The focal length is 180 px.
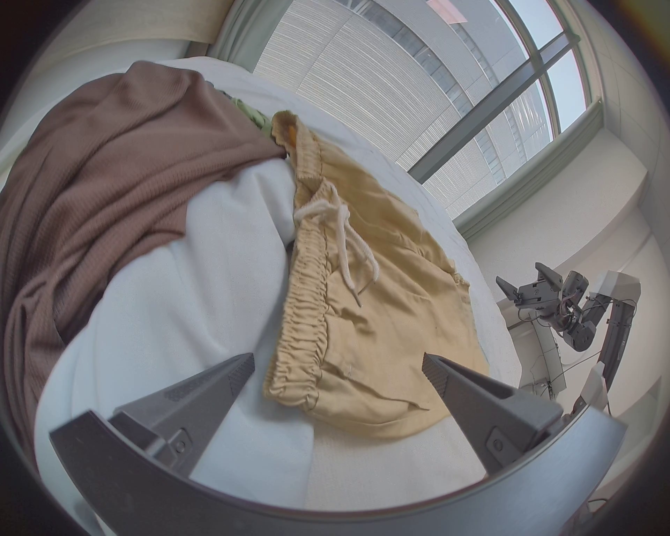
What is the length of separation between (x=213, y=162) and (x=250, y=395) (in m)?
0.145

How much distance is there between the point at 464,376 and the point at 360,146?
2.610ft

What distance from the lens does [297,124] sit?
6.84 inches

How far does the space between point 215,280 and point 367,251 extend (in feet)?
0.424

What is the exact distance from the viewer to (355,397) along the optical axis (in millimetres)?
101

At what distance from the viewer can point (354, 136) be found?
70.0cm

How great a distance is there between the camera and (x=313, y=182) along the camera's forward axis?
0.547 feet

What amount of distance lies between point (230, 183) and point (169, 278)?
3.37 inches

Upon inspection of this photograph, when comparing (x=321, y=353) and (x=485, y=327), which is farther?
(x=485, y=327)

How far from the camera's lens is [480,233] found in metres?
1.598

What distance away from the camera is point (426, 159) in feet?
3.863

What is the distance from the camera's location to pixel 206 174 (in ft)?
0.315

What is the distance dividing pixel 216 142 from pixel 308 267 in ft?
0.396

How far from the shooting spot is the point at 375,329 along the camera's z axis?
0.571 feet

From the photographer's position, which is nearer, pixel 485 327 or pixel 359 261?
pixel 359 261

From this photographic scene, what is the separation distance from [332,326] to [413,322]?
147 mm

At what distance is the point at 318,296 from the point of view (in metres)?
0.124

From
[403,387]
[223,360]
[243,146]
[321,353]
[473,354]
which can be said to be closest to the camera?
[223,360]

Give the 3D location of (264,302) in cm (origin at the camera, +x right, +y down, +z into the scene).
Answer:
(-4.0, 1.9, 9.7)

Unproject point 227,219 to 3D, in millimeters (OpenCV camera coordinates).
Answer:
(-66, -31, 99)

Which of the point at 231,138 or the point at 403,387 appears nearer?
the point at 231,138

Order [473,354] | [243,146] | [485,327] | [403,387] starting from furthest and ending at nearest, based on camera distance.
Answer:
[485,327], [473,354], [403,387], [243,146]

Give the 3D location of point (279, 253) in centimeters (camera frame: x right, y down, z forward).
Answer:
(-3.7, -1.0, 11.8)
